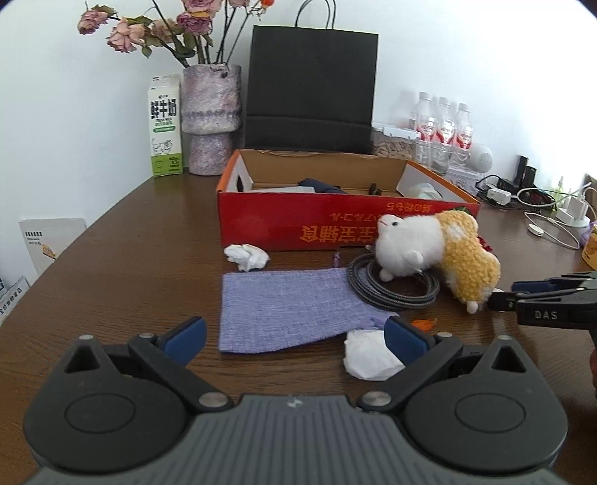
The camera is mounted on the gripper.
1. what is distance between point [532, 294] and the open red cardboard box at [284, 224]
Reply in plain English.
It comes to 25.7cm.
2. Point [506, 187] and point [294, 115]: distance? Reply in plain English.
That's roughly 63.6cm.
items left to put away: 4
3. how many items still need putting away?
4 items
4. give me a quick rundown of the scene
A dark wooden table against a white wall holds an assortment of household items, including a folded cloth, a coiled cable, crumpled white tissues and a plush toy. Toward the back are an open red box, a black paper bag, a vase of flowers, a milk carton and some plastic bottles. Black gripper jaws with blue pads reach in from the bottom, and part of another black device shows at the right edge.
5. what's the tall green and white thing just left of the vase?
It's a carton that looks like a milk carton.
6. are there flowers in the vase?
Yes, there are.
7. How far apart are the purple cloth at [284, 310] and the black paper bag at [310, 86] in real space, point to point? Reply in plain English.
45.0cm or so.
